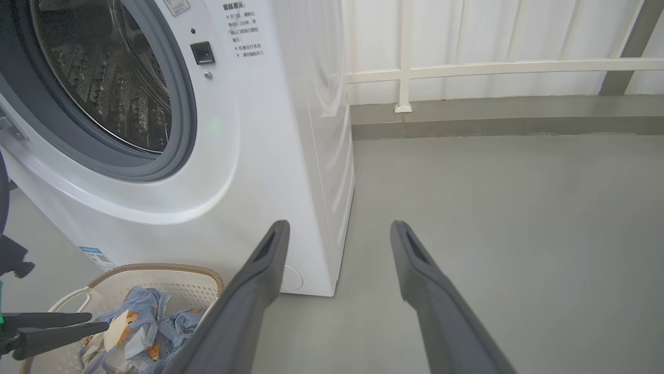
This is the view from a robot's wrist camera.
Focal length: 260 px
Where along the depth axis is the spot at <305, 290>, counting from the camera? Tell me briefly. 18.9 inches from the camera.
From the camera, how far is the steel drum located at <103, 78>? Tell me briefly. About 20.0 inches from the camera.
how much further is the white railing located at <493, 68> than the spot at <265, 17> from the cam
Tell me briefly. About 26.4 inches further away.
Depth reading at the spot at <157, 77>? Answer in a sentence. It's 23.9 inches away.
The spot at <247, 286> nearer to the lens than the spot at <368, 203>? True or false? True
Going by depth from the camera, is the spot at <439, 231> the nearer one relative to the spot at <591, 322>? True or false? False
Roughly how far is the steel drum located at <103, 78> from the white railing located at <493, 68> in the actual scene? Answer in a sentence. It's about 44.5 inches.
